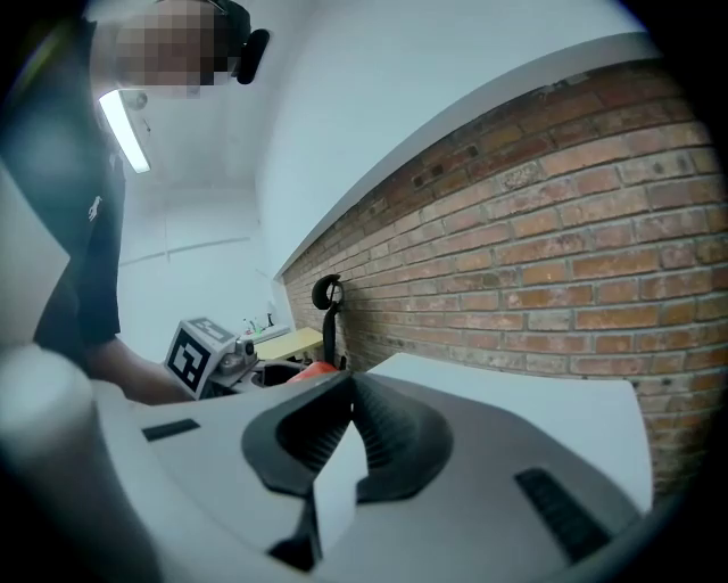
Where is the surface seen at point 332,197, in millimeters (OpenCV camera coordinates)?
(-116, -373, 632)

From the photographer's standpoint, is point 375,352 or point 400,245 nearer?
point 400,245

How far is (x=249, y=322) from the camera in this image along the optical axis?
1956mm

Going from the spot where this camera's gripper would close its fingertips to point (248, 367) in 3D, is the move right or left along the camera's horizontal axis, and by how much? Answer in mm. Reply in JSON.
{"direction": "left", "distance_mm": 140}

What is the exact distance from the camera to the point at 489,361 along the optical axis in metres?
0.419

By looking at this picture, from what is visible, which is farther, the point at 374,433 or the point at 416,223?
the point at 416,223

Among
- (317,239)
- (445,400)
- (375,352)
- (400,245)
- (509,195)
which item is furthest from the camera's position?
(317,239)

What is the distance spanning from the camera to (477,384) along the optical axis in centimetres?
38.7

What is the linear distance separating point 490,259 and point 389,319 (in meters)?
0.456

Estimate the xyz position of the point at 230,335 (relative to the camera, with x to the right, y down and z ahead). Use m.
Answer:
(-0.175, 0.059, 0.193)

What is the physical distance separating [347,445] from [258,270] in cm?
232.9

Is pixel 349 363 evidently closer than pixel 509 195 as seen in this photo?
No

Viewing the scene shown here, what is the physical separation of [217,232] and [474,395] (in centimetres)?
282.6

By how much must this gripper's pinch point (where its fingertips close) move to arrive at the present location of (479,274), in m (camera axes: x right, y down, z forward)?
(0.324, -0.097, 0.304)

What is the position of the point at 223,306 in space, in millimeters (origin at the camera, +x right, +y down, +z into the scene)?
(-1720, 195, 1805)

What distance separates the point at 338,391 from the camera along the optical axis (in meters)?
0.094

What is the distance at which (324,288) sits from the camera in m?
0.762

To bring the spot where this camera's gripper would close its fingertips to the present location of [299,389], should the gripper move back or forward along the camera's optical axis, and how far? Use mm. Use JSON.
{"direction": "back", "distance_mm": 22}

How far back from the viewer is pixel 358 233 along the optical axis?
76.4 cm

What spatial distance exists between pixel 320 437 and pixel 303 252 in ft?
4.671

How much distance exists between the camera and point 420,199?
492mm

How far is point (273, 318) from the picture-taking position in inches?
84.32

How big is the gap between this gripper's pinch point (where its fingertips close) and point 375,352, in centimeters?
79.7

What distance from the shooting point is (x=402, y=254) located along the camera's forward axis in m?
0.604

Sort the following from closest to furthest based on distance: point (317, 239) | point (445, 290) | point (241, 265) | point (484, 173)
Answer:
point (484, 173)
point (445, 290)
point (317, 239)
point (241, 265)

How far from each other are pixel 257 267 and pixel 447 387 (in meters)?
2.427

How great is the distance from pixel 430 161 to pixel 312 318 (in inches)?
56.82
